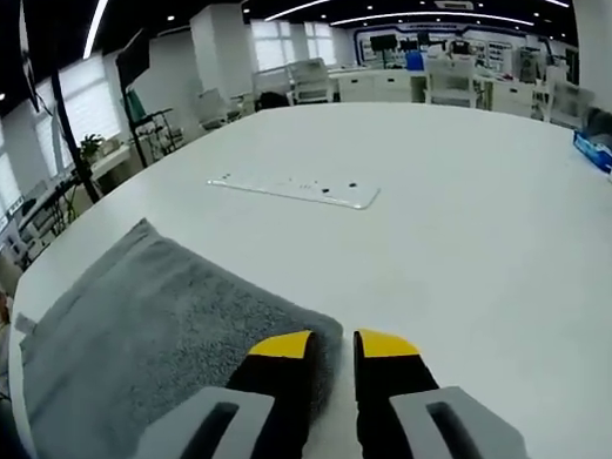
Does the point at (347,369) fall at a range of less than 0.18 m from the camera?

yes

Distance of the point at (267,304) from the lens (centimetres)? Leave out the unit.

17.5

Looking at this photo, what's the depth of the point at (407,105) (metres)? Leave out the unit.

0.651

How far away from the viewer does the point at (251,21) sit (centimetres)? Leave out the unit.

407.4

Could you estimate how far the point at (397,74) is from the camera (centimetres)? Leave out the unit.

194.9

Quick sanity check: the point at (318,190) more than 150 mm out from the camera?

yes

